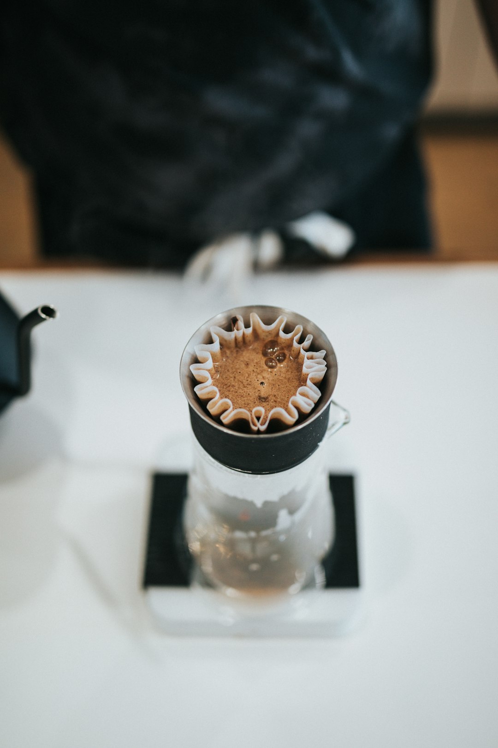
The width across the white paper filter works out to 82 mm.
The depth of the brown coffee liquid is 625 mm.
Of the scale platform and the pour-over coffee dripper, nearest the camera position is the pour-over coffee dripper.
